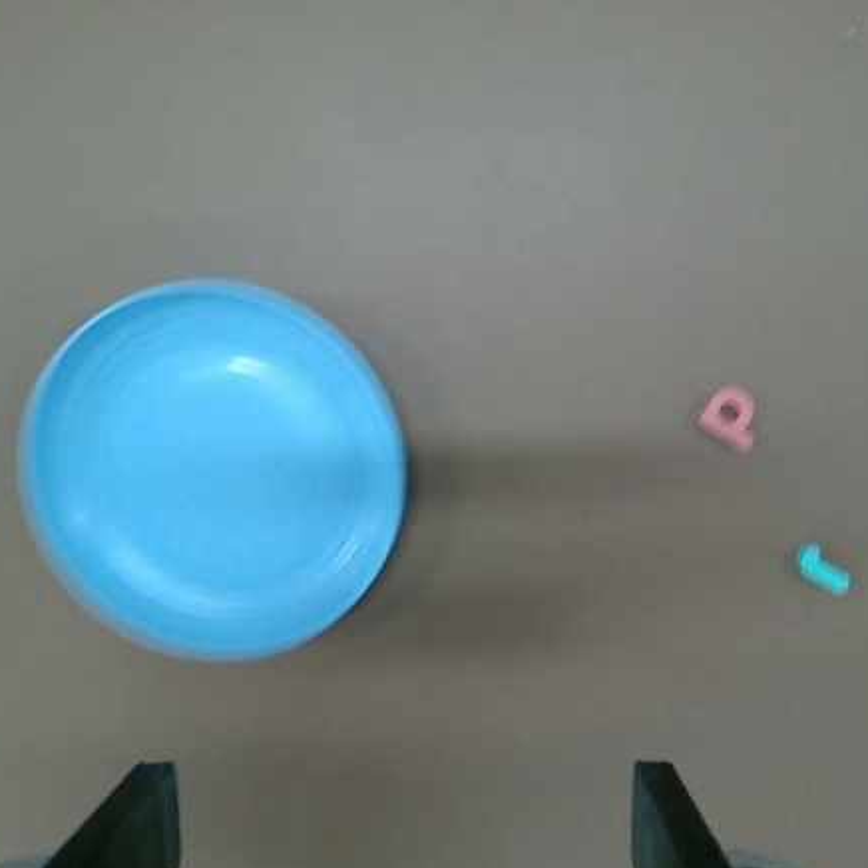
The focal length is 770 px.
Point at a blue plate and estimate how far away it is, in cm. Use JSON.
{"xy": [214, 456], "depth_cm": 41.8}
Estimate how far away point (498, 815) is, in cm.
47.0
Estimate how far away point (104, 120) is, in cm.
38.6
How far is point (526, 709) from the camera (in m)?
0.454
